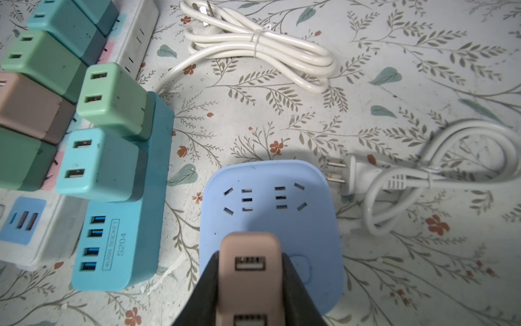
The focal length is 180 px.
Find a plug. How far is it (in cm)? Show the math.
Pixel: (37, 57)
Edge pixels: (38, 83), (58, 42)
Apparent size = √((58 − 38)² + (83 − 42)²) = 46 px
Physical size ≈ 4.0 cm
Distance from the camera = focal length × physical size ÷ apparent size = 180 × 4.0 ÷ 46 = 15.7 cm
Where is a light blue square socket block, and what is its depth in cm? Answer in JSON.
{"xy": [96, 174], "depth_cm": 11.0}
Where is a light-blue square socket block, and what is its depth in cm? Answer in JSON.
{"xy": [268, 196], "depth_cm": 13.5}
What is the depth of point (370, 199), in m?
0.13
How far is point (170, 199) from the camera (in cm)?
17.6
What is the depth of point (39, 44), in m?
0.15
